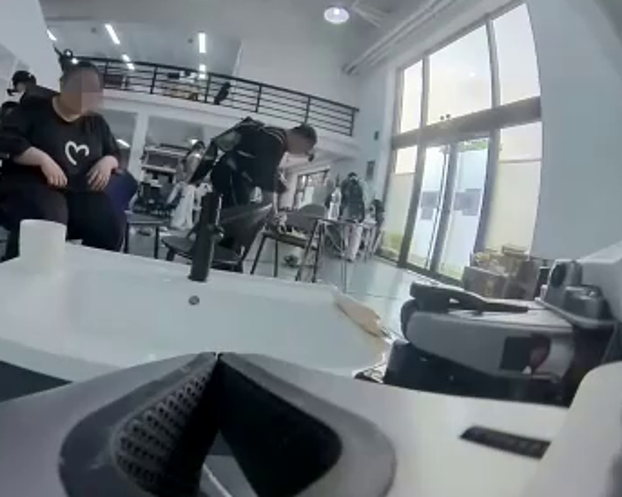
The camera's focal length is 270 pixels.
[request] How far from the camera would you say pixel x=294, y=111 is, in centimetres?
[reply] Somewhere near 615.5 centimetres.
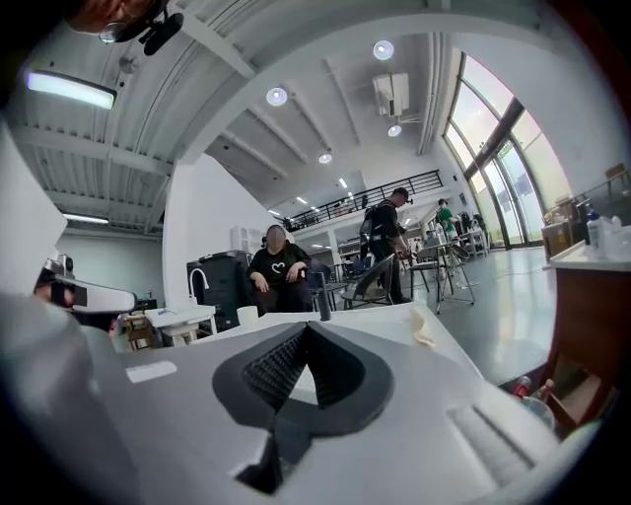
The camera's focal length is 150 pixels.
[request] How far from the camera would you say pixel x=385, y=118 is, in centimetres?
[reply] Somewhere near 426.0 centimetres.
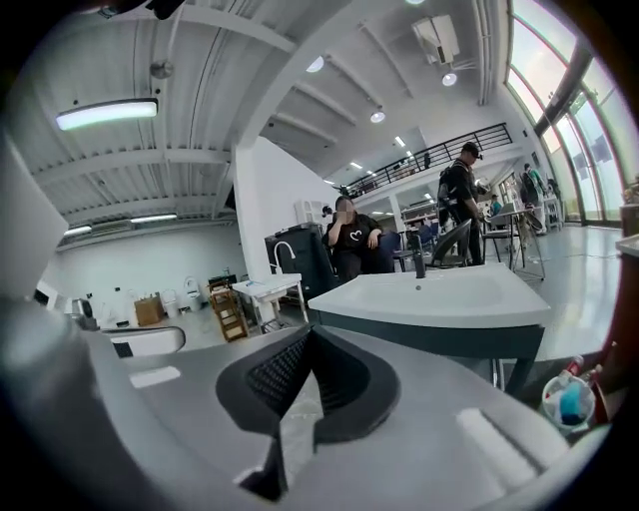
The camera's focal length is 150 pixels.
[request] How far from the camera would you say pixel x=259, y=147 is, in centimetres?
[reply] Somewhere near 289.5 centimetres.
